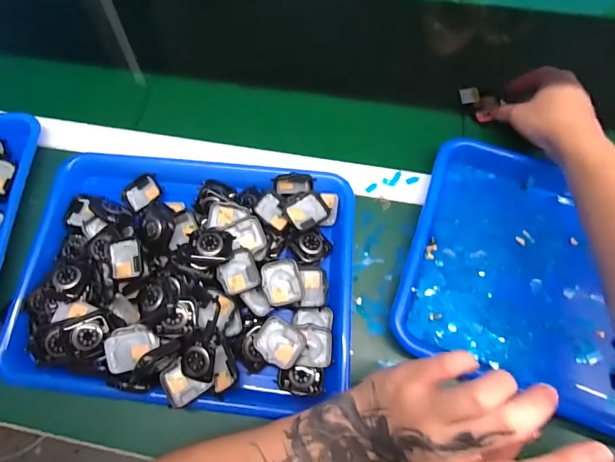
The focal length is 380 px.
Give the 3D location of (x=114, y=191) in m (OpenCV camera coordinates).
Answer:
(-0.233, -0.047, 0.432)

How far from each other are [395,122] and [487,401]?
0.374 m

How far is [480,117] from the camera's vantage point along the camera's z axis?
0.500 meters

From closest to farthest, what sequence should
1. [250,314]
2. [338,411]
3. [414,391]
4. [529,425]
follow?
[529,425]
[414,391]
[338,411]
[250,314]

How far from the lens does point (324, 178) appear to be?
0.417 meters

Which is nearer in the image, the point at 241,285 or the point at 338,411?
the point at 338,411

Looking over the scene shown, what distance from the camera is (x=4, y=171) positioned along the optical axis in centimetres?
40.5

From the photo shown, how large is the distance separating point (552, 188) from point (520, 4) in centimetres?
31.9

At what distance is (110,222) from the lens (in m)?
0.376

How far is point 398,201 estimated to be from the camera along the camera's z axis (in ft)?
1.470

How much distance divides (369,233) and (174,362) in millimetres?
243

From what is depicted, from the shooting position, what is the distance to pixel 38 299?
335 mm

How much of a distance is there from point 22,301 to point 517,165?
547 millimetres

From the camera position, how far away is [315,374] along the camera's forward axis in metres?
0.364

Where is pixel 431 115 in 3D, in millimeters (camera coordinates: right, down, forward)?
(155, -148, 506)

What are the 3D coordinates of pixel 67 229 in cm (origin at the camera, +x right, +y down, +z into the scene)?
(-26.4, -0.2, 39.1)

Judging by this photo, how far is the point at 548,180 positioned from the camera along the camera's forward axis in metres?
0.462

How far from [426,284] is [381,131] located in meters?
0.220

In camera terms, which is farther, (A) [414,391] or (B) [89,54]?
(B) [89,54]

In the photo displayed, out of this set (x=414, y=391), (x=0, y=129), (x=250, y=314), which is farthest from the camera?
(x=0, y=129)

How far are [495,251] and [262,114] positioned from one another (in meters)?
0.326

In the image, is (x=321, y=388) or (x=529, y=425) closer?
(x=529, y=425)

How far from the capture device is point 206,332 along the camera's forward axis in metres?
0.340
